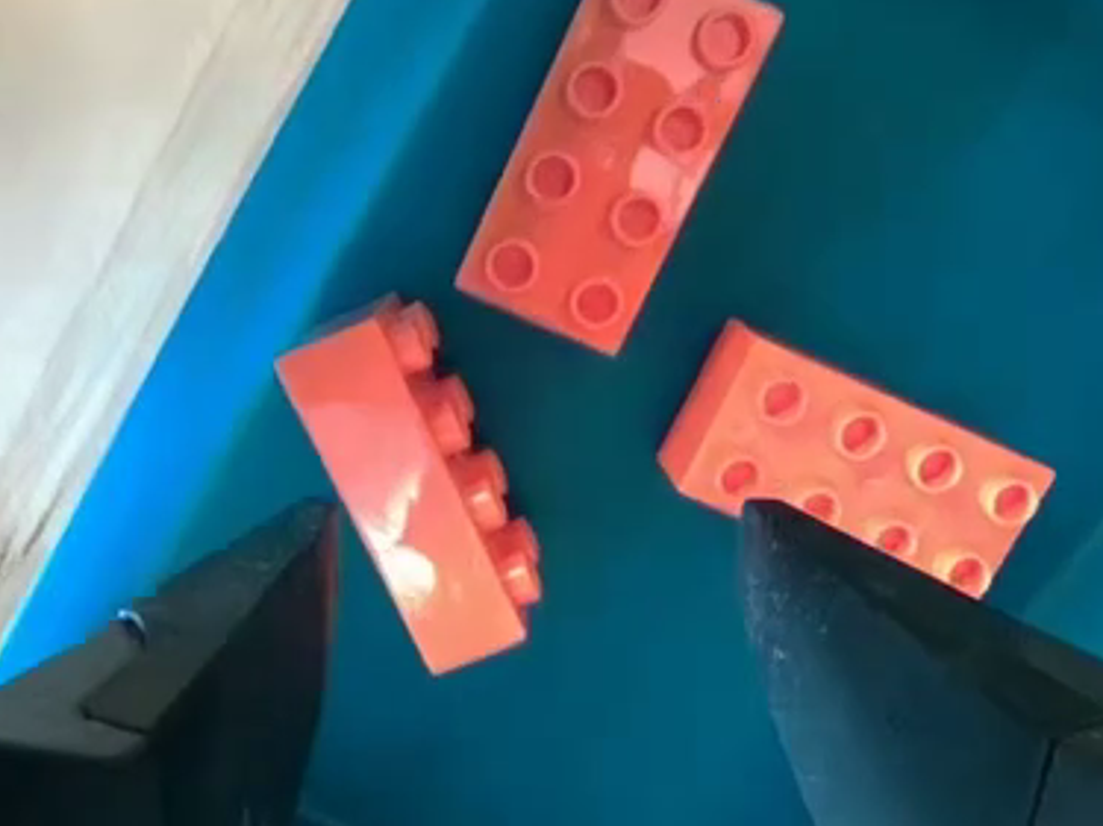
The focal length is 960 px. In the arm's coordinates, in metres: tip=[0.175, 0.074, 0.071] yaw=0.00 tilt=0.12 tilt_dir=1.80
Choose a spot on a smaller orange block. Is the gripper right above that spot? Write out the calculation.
Smaller orange block: at (386, 415)
Going straight down, the gripper lands at: (531, 379)
Error right in the image: about -0.026 m
Error up in the image: about 0.001 m
Image right, in the arm's axes = (cos(yaw), sin(yaw)) = (cos(0.00), sin(0.00)) = (1.000, 0.000)
Image up, in the arm's axes = (-sin(yaw), cos(yaw)) = (0.000, 1.000)
Move = error right * image right + error up * image up = -0.026 * (1.000, 0.000) + 0.001 * (0.000, 1.000) = (-0.026, 0.001) m
New position = tip + move = (0.175, 0.074) + (-0.026, 0.001) = (0.149, 0.075) m
Length of the move = sqrt((-0.026)^2 + 0.001^2) = 0.026 m
Lined up (within 0.02 m)? 0.026 >= 0.02, so no
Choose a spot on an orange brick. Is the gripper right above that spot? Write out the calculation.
Orange brick: at (669, 45)
Going straight down, the gripper lands at: (531, 379)
Error right in the image: about 0.022 m
Error up in the image: about 0.062 m
Image right, in the arm's axes = (cos(yaw), sin(yaw)) = (cos(0.00), sin(0.00)) = (1.000, 0.000)
Image up, in the arm's axes = (-sin(yaw), cos(yaw)) = (0.000, 1.000)
Move = error right * image right + error up * image up = 0.022 * (1.000, 0.000) + 0.062 * (0.000, 1.000) = (0.022, 0.062) m
New position = tip + move = (0.175, 0.074) + (0.022, 0.062) = (0.197, 0.136) m
Length of the move = sqrt(0.022^2 + 0.062^2) = 0.066 m
Lined up (within 0.02 m)? 0.066 >= 0.02, so no
